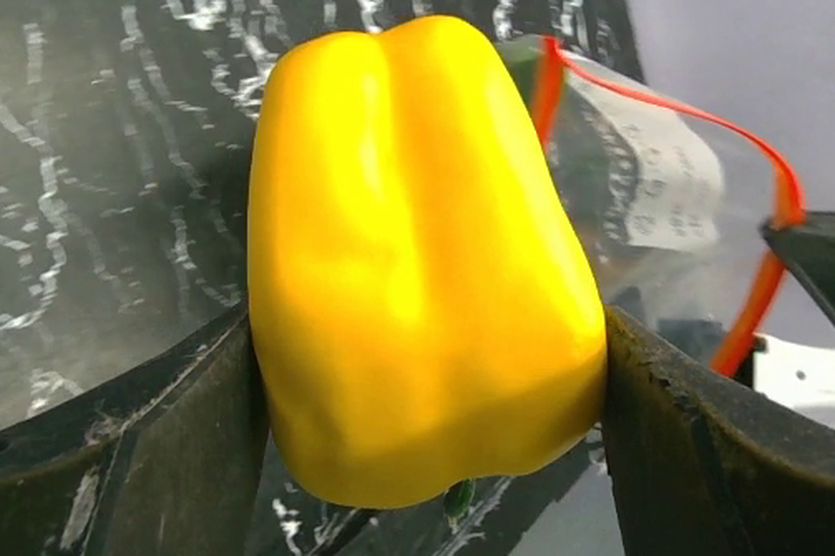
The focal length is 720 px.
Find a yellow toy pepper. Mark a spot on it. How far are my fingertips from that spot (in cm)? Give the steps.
Where the fingertips would meet: at (434, 308), depth ≈ 14.9 cm
Yellow toy pepper: at (429, 309), depth ≈ 11.4 cm
Ahead = object depth - fingertip depth = 11.4 - 14.9 = -3.5 cm
Right of the fingertips ≈ 0.0 cm
Down from the fingertips ≈ -0.4 cm
Distance = √(ahead² + right² + down²) = √((-3.5)² + 0.0² + (-0.4)²) = 3.5 cm
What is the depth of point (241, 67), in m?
0.410
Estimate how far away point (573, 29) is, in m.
0.695
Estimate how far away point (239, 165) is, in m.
0.407
